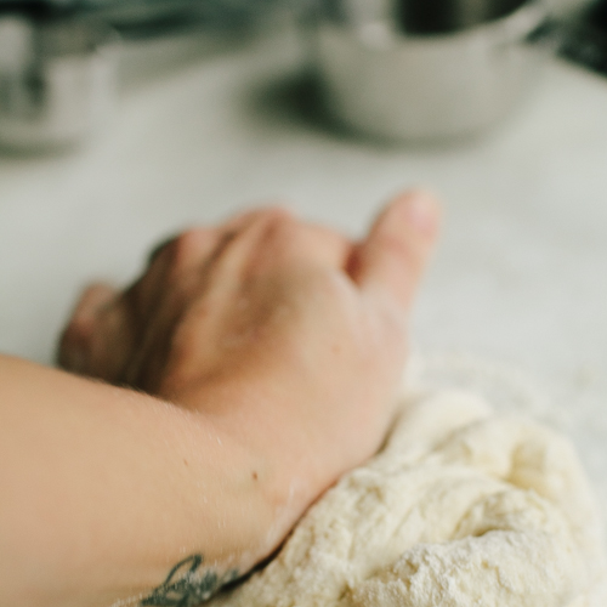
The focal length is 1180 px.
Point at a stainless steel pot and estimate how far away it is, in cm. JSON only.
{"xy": [425, 37], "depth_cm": 57.0}
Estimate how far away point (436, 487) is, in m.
0.334
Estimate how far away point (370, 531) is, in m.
0.325
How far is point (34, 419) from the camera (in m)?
0.271
